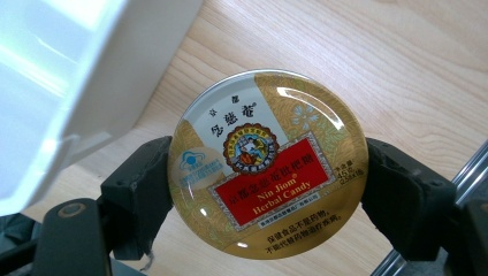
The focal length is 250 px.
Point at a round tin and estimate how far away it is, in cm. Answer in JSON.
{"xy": [267, 165], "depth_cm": 8.1}
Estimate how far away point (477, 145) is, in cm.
23.4
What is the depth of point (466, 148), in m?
0.23
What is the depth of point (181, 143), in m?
0.08
